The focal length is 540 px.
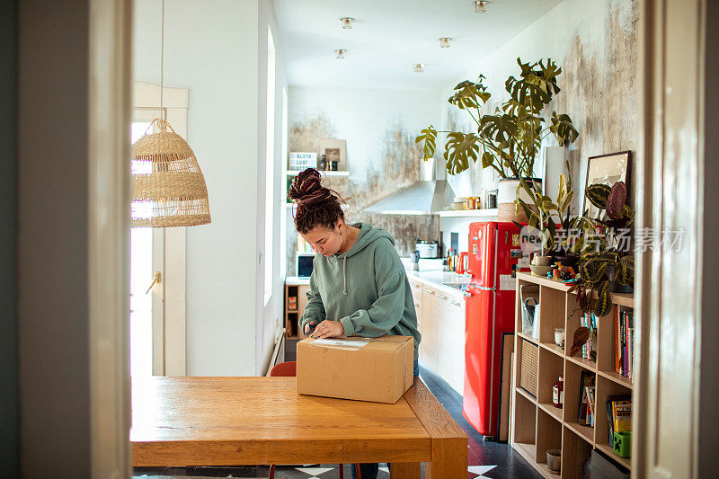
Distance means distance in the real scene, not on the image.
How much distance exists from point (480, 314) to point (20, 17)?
3.40 m

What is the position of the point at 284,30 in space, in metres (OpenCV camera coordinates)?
(-0.66, -1.83, 4.70)

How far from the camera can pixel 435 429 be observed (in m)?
1.54

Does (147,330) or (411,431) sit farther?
(147,330)

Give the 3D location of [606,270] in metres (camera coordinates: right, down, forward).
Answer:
(1.13, 0.14, 2.47)

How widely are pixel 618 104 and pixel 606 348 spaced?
150 centimetres

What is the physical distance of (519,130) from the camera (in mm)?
3680

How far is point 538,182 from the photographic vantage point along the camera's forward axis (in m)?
3.75

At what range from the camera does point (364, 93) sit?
689 centimetres

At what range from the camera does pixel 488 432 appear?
3.65m

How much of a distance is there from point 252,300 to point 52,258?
107 inches

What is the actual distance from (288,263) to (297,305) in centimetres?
90

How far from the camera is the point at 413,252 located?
22.8 feet

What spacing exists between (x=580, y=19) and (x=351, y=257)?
2.64 metres

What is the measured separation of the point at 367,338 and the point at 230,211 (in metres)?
1.73

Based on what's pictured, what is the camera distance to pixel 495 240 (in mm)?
3613

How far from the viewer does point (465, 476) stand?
1506mm

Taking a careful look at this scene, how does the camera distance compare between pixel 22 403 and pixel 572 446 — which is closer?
pixel 22 403

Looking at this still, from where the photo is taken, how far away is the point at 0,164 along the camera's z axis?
666mm

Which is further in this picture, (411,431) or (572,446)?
(572,446)

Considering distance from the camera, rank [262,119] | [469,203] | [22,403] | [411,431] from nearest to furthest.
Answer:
[22,403] → [411,431] → [262,119] → [469,203]

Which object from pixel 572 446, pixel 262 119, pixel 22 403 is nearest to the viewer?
pixel 22 403

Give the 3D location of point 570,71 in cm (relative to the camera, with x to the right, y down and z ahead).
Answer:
(146, -117, 373)
